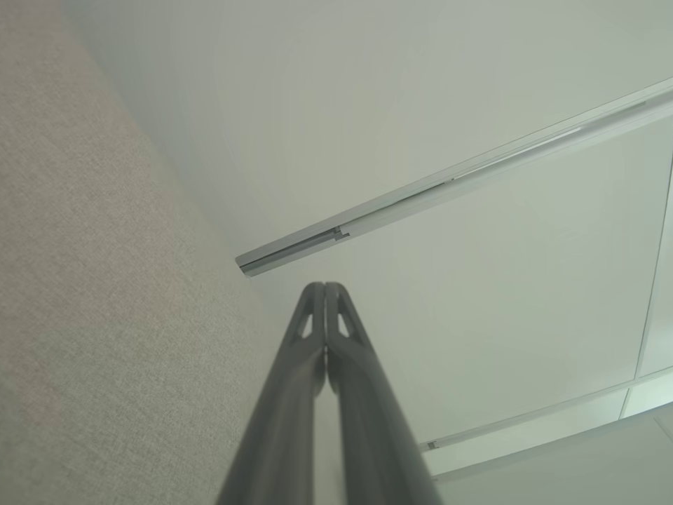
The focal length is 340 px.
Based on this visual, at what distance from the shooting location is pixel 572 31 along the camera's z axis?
1.972ft

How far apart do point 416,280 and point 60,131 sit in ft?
2.524

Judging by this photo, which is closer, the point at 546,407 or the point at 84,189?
the point at 84,189

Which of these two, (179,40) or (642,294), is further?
(642,294)

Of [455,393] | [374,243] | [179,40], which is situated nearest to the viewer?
[179,40]

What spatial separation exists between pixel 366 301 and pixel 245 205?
15.15 inches

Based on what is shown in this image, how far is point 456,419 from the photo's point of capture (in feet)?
3.828

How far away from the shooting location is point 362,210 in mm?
757

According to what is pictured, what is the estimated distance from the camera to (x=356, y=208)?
752 millimetres

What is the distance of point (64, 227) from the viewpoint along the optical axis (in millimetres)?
197

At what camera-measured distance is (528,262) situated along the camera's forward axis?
2.829ft

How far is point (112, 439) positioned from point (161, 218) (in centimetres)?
18.5

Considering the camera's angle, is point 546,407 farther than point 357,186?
Yes

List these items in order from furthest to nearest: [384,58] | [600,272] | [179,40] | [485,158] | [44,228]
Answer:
1. [600,272]
2. [485,158]
3. [384,58]
4. [179,40]
5. [44,228]

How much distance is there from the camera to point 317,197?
0.728 meters

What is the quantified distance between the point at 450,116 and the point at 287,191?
1.153ft

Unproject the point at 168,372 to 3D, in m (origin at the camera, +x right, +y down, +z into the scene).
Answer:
(-0.117, 0.083, 0.232)

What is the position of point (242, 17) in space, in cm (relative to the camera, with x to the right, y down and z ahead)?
(-14.8, -37.2, 54.7)

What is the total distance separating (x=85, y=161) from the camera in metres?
0.235

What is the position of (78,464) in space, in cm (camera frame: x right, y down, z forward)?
(-12.5, 10.3, 15.4)

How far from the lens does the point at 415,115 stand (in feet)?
2.187

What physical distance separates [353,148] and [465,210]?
29.7 cm

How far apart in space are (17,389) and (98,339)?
0.049m
